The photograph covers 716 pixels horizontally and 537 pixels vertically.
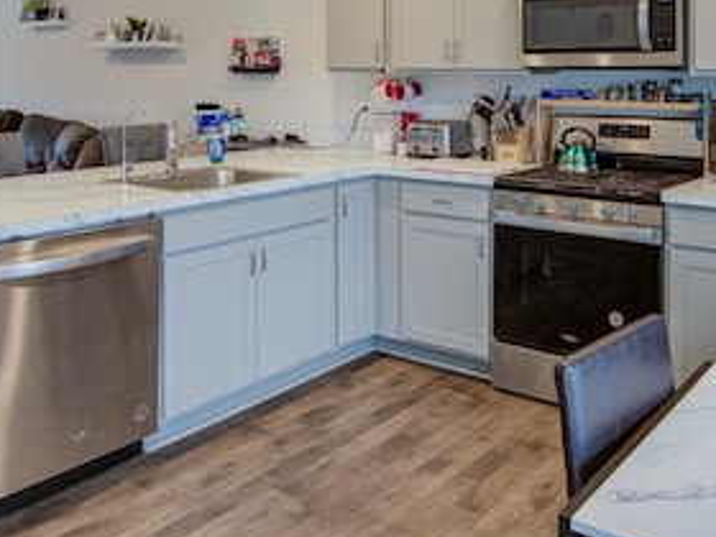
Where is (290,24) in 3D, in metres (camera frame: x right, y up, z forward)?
(-0.37, 1.42, 5.40)

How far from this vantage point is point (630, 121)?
391cm

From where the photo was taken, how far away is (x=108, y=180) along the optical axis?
12.0ft

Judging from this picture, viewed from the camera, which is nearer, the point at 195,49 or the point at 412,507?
the point at 412,507

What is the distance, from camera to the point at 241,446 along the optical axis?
11.3 ft

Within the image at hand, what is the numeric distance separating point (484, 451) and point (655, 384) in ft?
5.69

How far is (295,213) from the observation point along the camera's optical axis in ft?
12.7

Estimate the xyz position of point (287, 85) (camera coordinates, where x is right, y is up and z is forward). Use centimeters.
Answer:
(-40, 108, 547)

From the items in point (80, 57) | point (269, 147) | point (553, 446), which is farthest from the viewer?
point (80, 57)

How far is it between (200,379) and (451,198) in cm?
134

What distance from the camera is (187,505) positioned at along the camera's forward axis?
299 centimetres

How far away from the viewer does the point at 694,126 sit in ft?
12.2

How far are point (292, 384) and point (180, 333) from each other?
2.64 ft

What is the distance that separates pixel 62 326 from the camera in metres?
2.95

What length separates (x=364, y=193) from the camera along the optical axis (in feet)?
13.9

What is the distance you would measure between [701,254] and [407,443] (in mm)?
1312

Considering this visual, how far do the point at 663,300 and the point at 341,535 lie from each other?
1522 millimetres

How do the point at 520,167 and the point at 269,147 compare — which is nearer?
the point at 520,167

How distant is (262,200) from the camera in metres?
3.68

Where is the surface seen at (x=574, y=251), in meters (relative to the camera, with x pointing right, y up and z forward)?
(0.88, 0.07, 3.59)

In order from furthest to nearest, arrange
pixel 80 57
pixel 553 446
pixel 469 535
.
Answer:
pixel 80 57 > pixel 553 446 > pixel 469 535

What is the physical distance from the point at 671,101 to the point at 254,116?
2.76 metres
